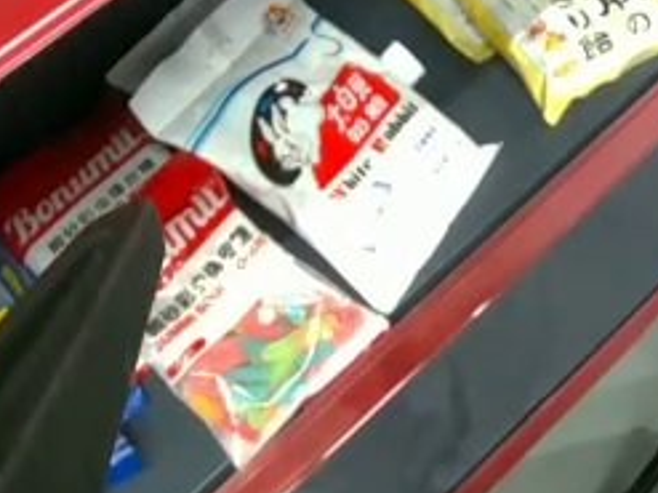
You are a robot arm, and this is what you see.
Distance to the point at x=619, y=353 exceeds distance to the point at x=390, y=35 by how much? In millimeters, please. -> ~291 mm
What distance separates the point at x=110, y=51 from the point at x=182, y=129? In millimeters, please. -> ~112 mm
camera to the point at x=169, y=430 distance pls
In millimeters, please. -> ~549 mm
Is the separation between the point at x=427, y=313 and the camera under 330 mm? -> No
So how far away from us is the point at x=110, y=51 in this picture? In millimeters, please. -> ~650 mm
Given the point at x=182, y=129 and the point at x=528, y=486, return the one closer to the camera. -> The point at x=182, y=129
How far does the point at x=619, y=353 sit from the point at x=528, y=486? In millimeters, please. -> ~188 mm
